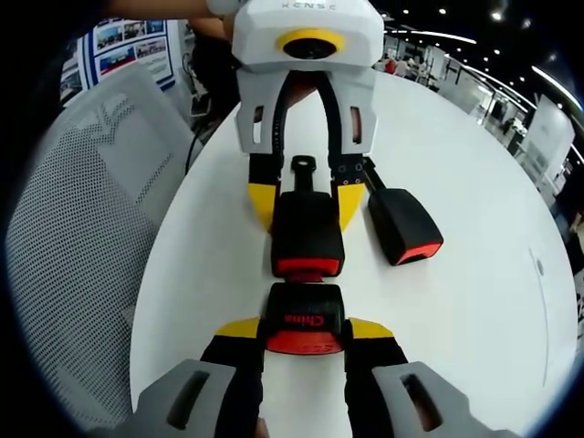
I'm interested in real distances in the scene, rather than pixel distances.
point-to-point distance point [260, 189]–point [324, 93]: 9 centimetres
distance from camera to point [257, 139]: 13 centimetres
point [324, 93] depth: 12 centimetres
depth at point [317, 269]: 14 centimetres
camera range to point [345, 290]: 15 centimetres
point [257, 139] to point [422, 189] dist: 22 centimetres
point [296, 338] depth from viewpoint: 10 centimetres
